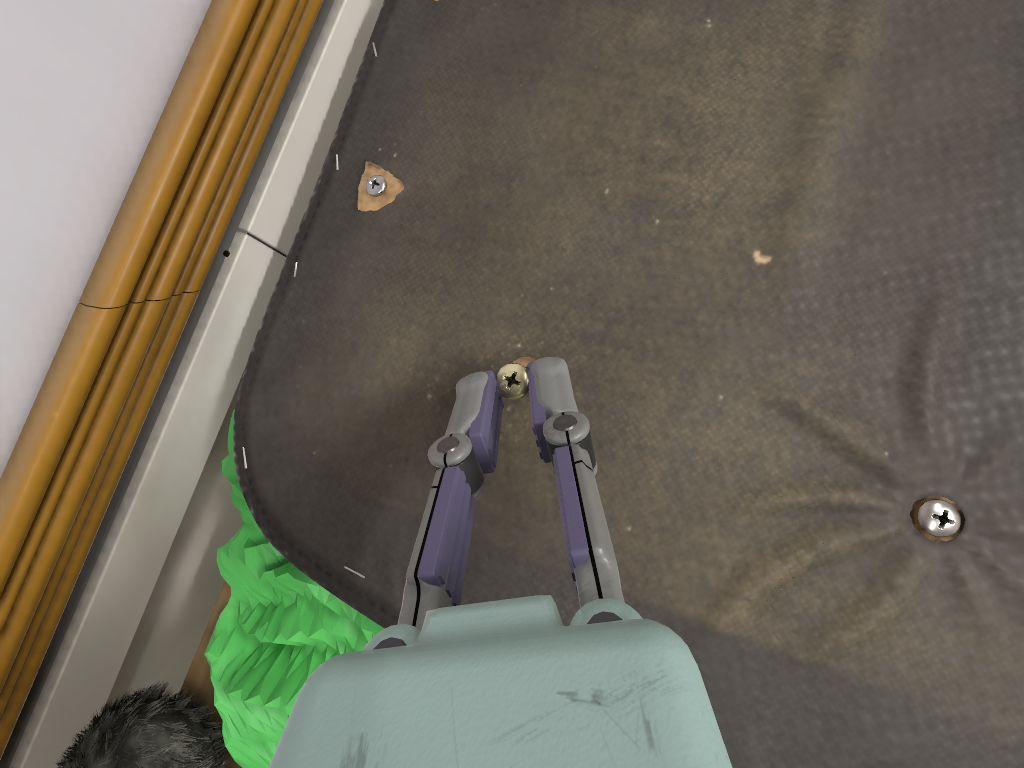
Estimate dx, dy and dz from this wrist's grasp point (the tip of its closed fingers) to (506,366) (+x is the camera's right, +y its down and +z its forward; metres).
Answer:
(-0.003, -0.015, 0.012)

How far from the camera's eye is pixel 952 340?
0.480 feet

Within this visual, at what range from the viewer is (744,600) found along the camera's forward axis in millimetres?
145

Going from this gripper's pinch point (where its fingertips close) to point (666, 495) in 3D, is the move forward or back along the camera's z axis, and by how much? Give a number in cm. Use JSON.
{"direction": "forward", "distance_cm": 2.7}

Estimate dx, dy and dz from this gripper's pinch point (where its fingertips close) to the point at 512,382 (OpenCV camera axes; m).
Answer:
(-0.001, -0.009, 0.013)

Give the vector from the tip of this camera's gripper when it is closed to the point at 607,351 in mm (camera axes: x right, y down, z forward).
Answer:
(39, -22, 38)

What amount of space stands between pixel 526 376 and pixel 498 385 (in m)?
0.01

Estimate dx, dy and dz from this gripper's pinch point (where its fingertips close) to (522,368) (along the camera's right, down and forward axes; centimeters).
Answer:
(0.3, -1.4, 1.0)

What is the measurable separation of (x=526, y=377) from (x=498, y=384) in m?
0.01

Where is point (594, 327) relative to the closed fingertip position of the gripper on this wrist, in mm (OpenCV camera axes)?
(34, -32, 39)

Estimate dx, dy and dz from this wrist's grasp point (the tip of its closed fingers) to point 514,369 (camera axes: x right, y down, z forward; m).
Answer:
(0.000, -0.013, 0.010)

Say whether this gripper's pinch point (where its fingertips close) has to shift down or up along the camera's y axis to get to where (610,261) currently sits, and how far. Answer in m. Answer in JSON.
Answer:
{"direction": "up", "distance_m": 0.060}

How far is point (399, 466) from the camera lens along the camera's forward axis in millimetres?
175

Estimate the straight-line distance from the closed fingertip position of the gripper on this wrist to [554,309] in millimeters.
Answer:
61

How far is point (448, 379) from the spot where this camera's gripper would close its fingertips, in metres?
0.06

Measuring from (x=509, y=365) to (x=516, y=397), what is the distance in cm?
1.1

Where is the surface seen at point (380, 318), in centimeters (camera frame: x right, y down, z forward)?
(-6.0, -3.0, 18.5)

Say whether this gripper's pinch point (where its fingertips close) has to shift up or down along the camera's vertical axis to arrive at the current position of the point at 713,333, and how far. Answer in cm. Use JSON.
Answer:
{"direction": "up", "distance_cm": 2.8}

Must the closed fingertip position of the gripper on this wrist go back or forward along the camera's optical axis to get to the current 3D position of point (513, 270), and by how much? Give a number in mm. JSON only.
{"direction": "forward", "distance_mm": 48}

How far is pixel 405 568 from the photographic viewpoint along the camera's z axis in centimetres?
17.0
